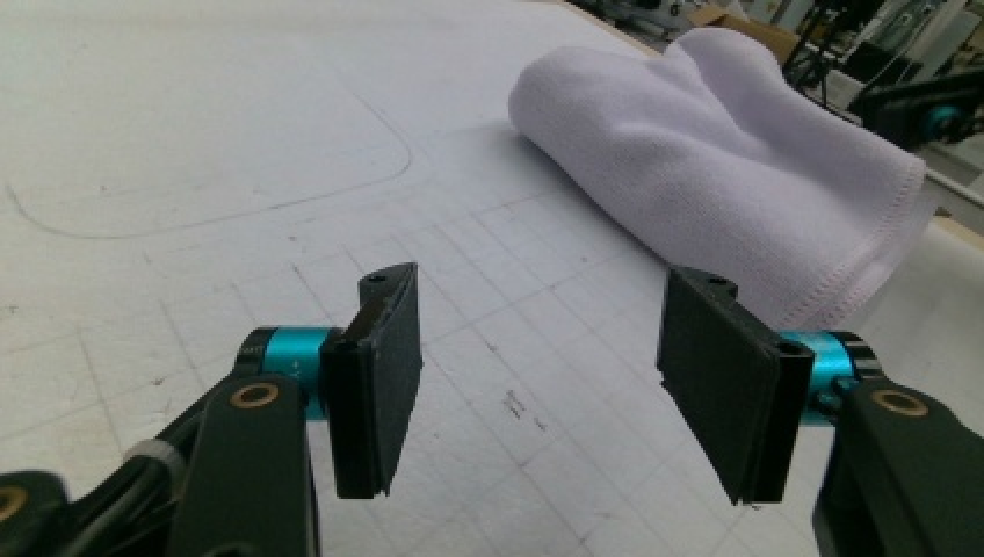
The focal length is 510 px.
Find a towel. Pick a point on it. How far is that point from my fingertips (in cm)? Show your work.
Where the fingertips would meet: pixel (535, 311), depth: about 11.4 cm
Towel: pixel (769, 198), depth: about 20.3 cm
Forward = object depth - fingertip depth = 20.3 - 11.4 = 8.9 cm
Right of the fingertips: about 10.3 cm
Down from the fingertips: about -4.0 cm
Distance = sqrt(forward^2 + right^2 + down^2) = sqrt(8.9^2 + 10.3^2 + (-4.0)^2) = 14.2 cm
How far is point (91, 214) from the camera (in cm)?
16.1
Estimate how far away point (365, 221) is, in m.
0.195
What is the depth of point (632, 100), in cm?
23.8
